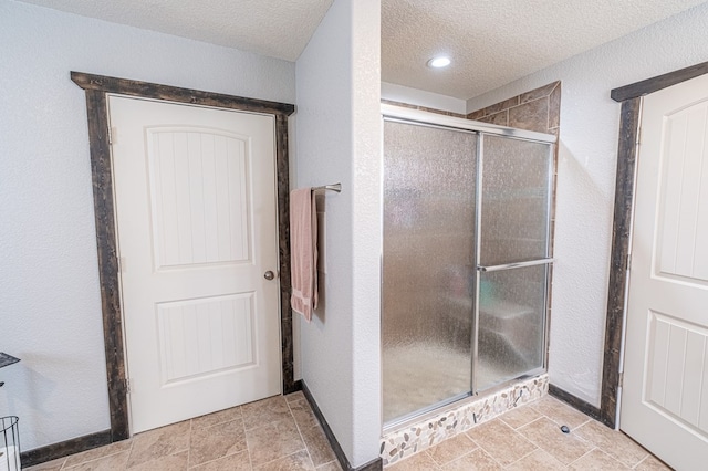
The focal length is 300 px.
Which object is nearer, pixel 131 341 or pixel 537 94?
pixel 131 341

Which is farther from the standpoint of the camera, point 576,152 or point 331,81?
point 576,152

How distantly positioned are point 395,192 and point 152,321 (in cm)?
159

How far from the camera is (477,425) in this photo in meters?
1.82

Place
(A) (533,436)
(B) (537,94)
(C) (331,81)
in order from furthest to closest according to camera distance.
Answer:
(B) (537,94)
(A) (533,436)
(C) (331,81)

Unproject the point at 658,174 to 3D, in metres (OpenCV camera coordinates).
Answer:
(1.58, -0.32, 1.54)

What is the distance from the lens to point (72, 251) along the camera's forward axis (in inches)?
60.9

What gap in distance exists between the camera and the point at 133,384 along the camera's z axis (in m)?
1.72

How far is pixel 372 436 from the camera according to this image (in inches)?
56.9

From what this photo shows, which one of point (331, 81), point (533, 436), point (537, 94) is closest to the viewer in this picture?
point (331, 81)

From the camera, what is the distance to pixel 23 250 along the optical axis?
1.46 metres

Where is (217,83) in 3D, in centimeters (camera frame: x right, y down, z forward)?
(-82, -92, 179)

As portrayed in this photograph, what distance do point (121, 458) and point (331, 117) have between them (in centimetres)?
209

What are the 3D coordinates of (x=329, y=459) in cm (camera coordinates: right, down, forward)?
(-13, 117, 155)

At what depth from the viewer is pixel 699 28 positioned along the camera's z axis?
1394 mm

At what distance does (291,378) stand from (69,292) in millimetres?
1378

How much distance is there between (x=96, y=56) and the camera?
154 cm

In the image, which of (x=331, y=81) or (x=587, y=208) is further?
(x=587, y=208)

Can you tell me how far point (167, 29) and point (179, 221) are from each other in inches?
41.3

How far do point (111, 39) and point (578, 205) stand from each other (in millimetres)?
2865

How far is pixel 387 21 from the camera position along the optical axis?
1545mm

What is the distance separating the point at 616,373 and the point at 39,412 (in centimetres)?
316

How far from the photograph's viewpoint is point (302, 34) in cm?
165
